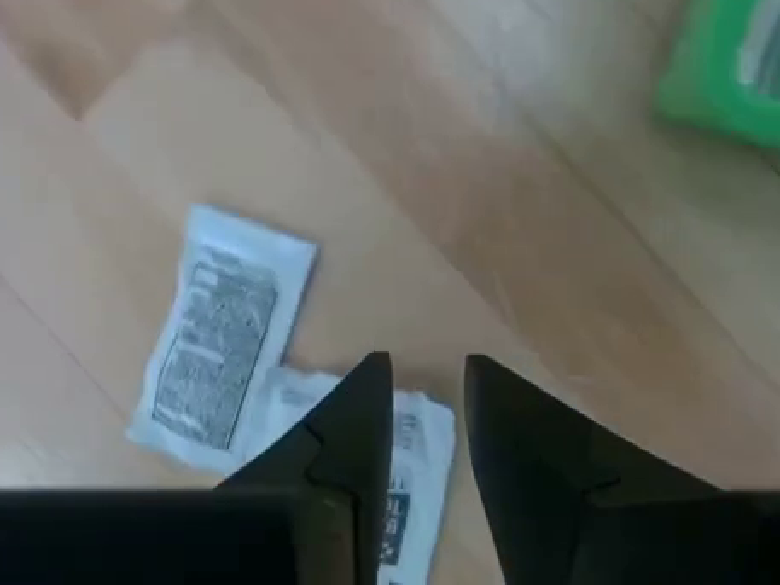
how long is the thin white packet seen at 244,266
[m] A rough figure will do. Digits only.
0.06
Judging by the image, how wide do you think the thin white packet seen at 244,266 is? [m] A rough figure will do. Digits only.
0.03
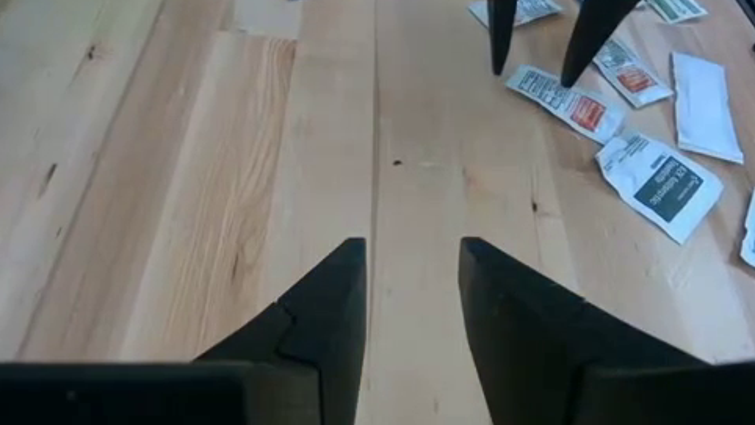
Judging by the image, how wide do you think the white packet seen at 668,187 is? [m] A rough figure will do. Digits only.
0.06
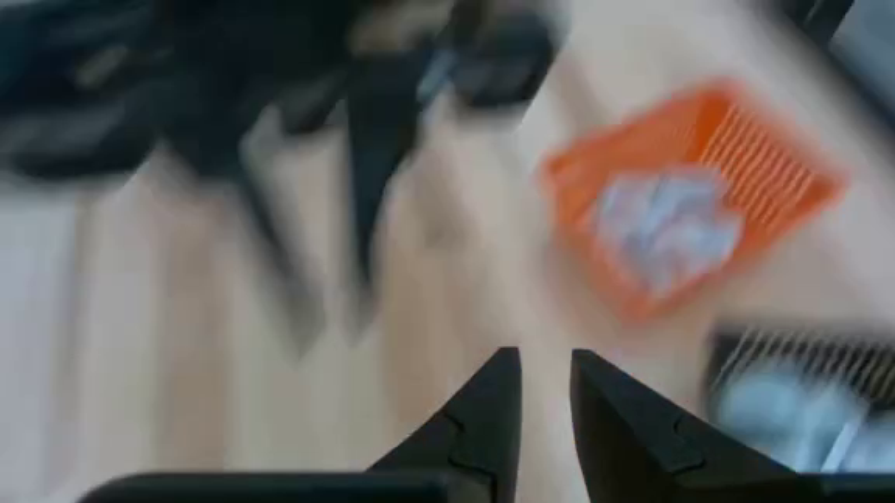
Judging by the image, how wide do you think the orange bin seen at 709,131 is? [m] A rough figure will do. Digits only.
0.15
